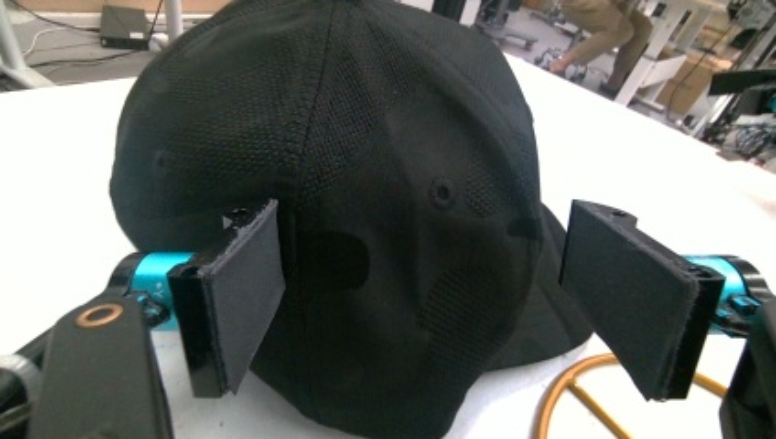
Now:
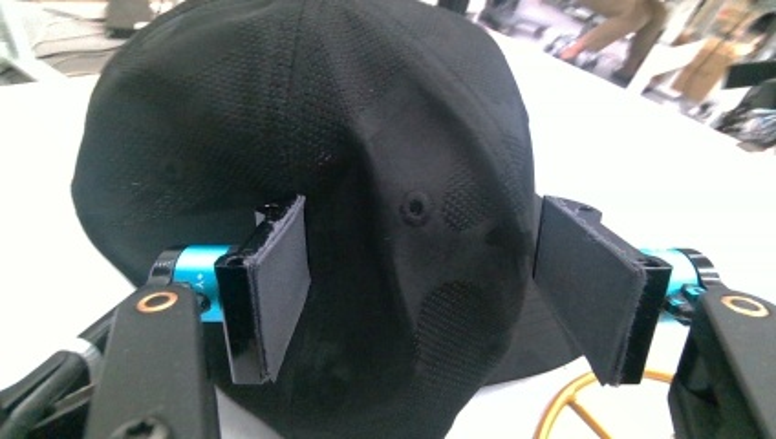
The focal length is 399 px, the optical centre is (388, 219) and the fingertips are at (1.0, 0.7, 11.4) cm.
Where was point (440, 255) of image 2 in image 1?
[462, 239]
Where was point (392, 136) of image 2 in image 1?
[415, 131]
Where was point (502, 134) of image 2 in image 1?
[512, 131]
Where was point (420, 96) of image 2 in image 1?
[438, 97]
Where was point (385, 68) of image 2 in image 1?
[406, 73]
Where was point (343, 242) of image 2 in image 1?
[367, 227]
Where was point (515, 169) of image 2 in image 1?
[525, 161]
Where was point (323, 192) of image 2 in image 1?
[350, 182]
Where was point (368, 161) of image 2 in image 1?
[396, 152]
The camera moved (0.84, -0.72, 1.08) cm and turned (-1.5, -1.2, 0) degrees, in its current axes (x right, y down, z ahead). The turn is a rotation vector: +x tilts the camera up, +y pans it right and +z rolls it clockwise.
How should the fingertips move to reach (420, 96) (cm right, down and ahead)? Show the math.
In image 1: (438, 97)
Lens distortion: small
Without the rotation = (438, 97) rotated by (1.5, 1.2, 0) degrees = (447, 85)
Disparity in x = 447 − 420 = 27 px
Pixels from centre = 447 − 388 = 59 px
Depth = (focal length × move right − pixels from centre × move ahead) / disparity = (399 × 0.84 − 59 × 1.08) / 27 = (335.16 − 63.72) / 27 = 271.44 / 27 = 10.1 cm
Right of the camera = (x − centre x) × depth / focal length = (420 − 388) × 10.1 / 399 = 0.8 cm
Down from the camera = (y − centre y) × depth / focal length = (96 − 219) × 10.1 / 399 = -3.1 cm
Offset = (right, down, depth) − fingertips = (0.8, -3.1, 10.1) − (1.0, 0.7, 11.4) = (-0.2, -3.8, -1.3) cm
Would the fingertips close on that exact spot? no
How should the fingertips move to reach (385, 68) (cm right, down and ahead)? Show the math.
In image 1: (406, 73)
Lens distortion: small
Without the rotation = (406, 73) rotated by (1.5, 1.2, 0) degrees = (415, 61)
Disparity in x = 415 − 385 = 30 px
Pixels from centre = 415 − 388 = 27 px
Depth = (focal length × move right − pixels from centre × move ahead) / disparity = (399 × 0.84 − 27 × 1.08) / 30 = (335.16 − 29.16) / 30 = 306 / 30 = 10.2 cm
Right of the camera = (x − centre x) × depth / focal length = (385 − 388) × 10.2 / 399 = -0.1 cm
Down from the camera = (y − centre y) × depth / focal length = (68 − 219) × 10.2 / 399 = -3.9 cm
Offset = (right, down, depth) − fingertips = (-0.1, -3.9, 10.2) − (1.0, 0.7, 11.4) = (-1.1, -4.6, -1.2) cm
Would the fingertips close on that exact spot? no
